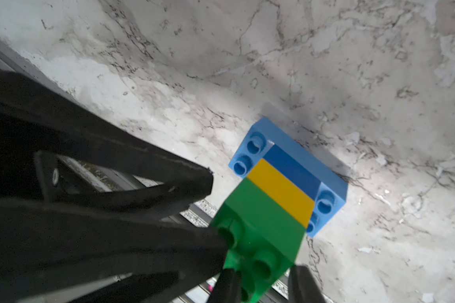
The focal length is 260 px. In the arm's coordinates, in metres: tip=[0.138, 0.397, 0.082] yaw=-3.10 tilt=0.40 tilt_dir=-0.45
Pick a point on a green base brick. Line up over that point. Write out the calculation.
Green base brick: pixel (259, 229)
Spot straight below the gripper: (259, 284)
Offset right in the picture: about -0.001 m
Offset up in the picture: about 0.018 m
Picture right, in the arm's axes = (cos(yaw), sin(yaw)) = (cos(-3.10), sin(-3.10)) = (-0.999, -0.042)
Picture up, in the arm's axes = (-sin(yaw), cos(yaw)) = (0.042, -0.999)
Move = offset right * picture right + offset up * picture up = -0.001 * (-0.999, -0.042) + 0.018 * (0.042, -0.999) = (0.002, -0.018) m
Target = tip + move = (0.138, 0.397) + (0.002, -0.018) = (0.140, 0.379) m
Distance to move = sqrt(0.002^2 + (-0.018)^2) = 0.018 m
Lined up before moving (within 0.02 m)? 0.018 < 0.02, so yes
